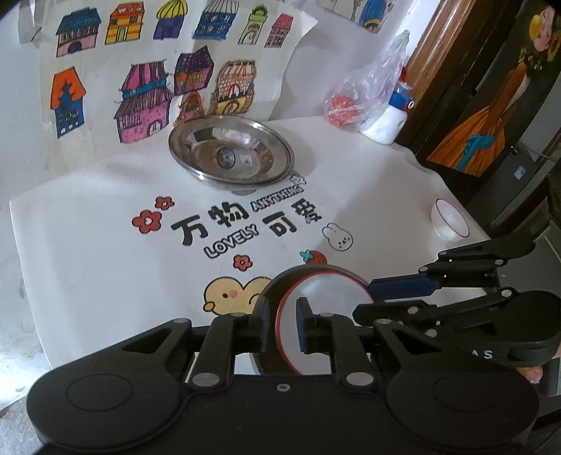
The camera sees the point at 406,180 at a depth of 19.1 in.
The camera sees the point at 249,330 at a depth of 4.0 in.
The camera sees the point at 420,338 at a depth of 3.0 in.
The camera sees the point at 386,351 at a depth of 3.0 in.
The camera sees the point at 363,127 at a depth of 21.0 in.
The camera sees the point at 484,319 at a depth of 4.0 in.
